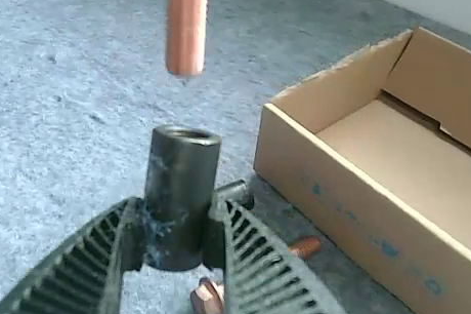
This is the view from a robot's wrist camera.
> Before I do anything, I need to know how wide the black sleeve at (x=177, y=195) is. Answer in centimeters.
1.6
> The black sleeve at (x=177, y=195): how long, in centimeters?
3.5
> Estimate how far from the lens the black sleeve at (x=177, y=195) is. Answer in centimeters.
10.9
